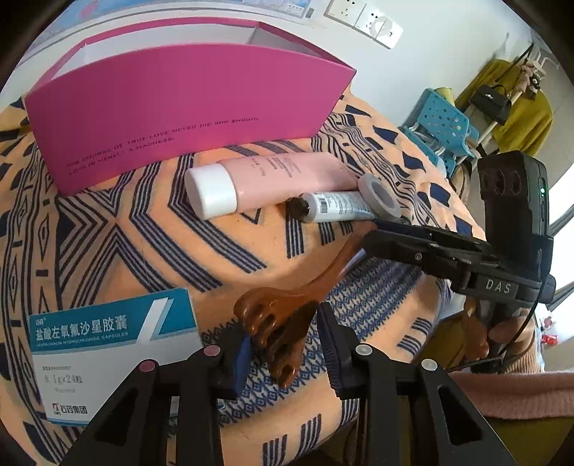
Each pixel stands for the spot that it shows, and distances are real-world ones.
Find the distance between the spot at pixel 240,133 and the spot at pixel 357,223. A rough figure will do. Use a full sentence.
The real-world distance between the spot at pixel 240,133 and the spot at pixel 357,223 is approximately 140 mm.
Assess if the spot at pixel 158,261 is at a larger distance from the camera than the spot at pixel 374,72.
no
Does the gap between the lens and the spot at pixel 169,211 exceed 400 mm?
no
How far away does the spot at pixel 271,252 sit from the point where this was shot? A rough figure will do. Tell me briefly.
The spot at pixel 271,252 sits 154 mm from the camera.
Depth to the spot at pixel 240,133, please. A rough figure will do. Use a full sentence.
From where the picture was taken, the spot at pixel 240,133 is about 186 mm away.
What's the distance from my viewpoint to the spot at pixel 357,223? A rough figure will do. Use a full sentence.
The distance between the lens and the spot at pixel 357,223 is 197 mm.
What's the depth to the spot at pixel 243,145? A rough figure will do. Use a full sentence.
Seen from the camera, the spot at pixel 243,145 lies at a depth of 200 mm.
